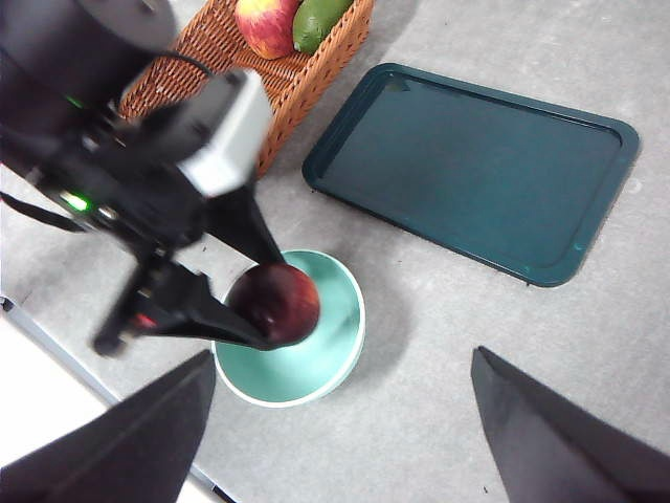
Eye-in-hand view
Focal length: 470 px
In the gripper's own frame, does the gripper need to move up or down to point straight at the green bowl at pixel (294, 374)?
down
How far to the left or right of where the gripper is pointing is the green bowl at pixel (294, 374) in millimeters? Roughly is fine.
left 40 mm
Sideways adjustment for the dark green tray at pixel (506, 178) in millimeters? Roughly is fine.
right 140 mm
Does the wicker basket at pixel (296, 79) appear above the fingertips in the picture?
yes
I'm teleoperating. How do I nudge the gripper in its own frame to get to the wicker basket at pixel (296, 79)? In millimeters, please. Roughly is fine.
left 44 mm; up 61 mm; forward 372 mm
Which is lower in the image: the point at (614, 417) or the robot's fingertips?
the point at (614, 417)
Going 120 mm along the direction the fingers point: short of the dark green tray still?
yes
